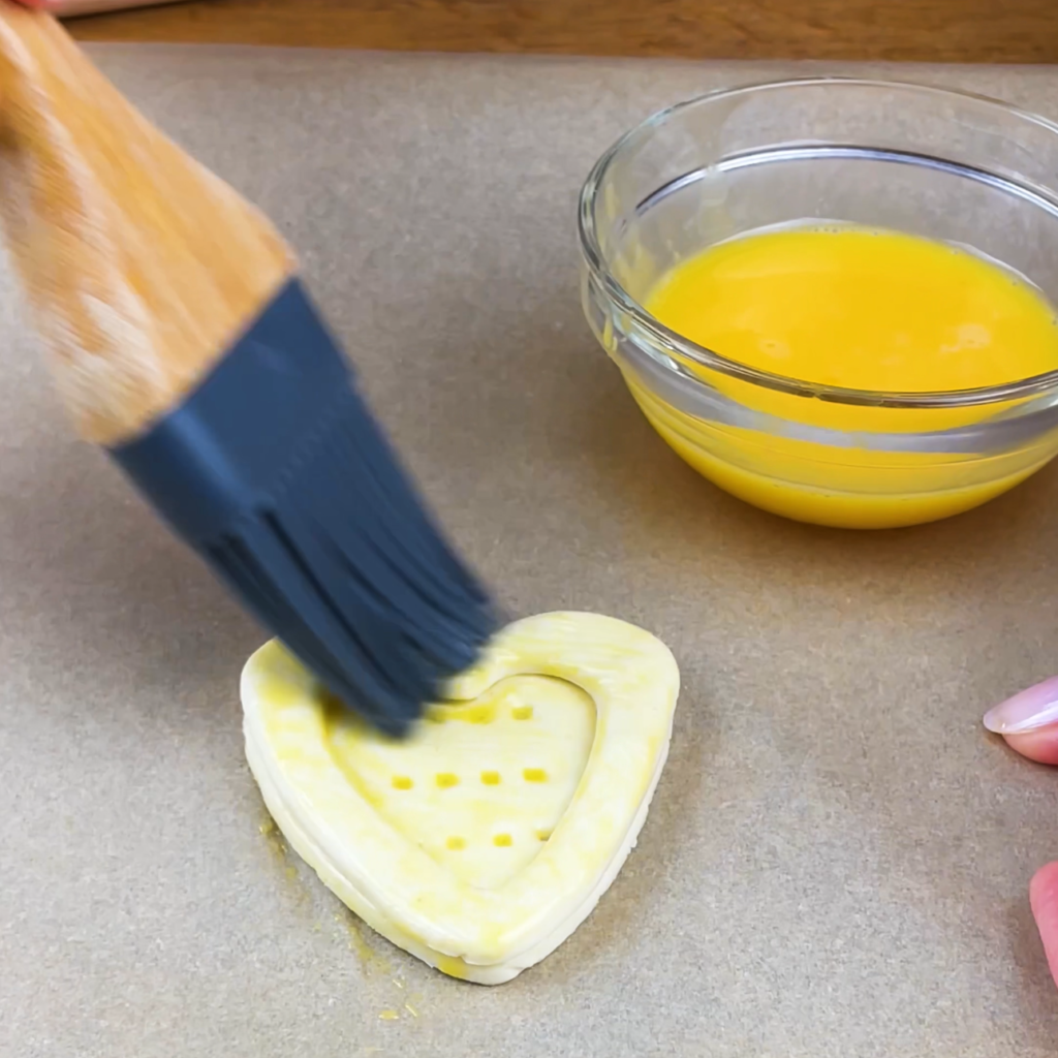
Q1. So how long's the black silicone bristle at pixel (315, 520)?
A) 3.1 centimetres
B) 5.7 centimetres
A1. B

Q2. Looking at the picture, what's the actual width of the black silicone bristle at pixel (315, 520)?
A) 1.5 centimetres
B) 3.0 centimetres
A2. B

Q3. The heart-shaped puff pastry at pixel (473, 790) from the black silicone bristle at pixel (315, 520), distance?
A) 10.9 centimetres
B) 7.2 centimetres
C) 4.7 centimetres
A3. C

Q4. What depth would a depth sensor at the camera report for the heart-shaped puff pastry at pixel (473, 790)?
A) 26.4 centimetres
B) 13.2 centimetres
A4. A

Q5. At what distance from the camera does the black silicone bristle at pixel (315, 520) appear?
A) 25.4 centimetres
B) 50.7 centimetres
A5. A

